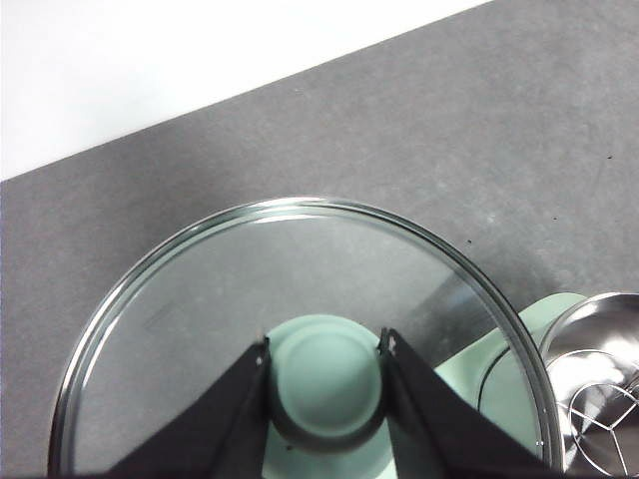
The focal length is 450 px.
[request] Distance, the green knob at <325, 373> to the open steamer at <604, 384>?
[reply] The distance is about 0.311 m.
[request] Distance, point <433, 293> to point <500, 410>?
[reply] The distance is about 0.120 m.
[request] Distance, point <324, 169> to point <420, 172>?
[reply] The distance is about 0.107 m.
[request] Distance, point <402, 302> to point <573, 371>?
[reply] The distance is about 0.143 m.
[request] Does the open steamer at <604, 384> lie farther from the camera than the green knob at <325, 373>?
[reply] yes
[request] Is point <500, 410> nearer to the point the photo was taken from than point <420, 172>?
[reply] yes
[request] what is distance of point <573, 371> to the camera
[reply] 0.330 m.
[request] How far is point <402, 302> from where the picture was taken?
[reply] The depth is 0.415 m.
